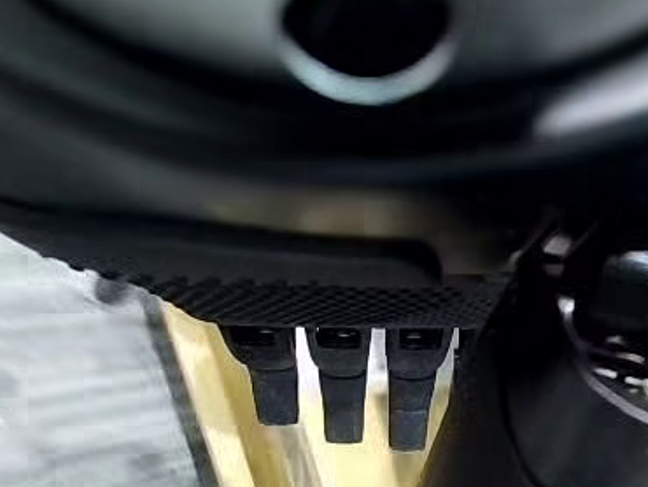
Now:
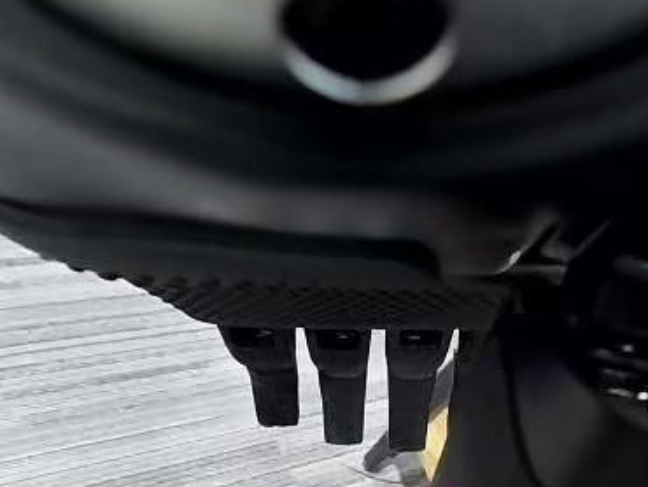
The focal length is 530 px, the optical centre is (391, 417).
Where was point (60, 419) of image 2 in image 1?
out of view
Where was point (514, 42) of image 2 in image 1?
on the gripper
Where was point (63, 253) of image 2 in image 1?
on the gripper
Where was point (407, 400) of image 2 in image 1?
on the gripper
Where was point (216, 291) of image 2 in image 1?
on the gripper
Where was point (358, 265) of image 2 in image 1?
on the gripper
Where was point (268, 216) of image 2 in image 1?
on the gripper
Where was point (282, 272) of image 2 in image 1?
on the gripper
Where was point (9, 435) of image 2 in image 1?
out of view
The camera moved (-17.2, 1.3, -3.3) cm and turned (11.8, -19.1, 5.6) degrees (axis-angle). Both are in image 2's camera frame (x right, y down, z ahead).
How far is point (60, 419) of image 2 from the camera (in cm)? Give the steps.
Same point in image 1: out of view, so can't triangulate
Depth ≈ 55.1 cm
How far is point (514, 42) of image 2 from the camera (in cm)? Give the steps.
Same point in image 1: it moves with the camera, so can't triangulate
Depth ≈ 4.2 cm
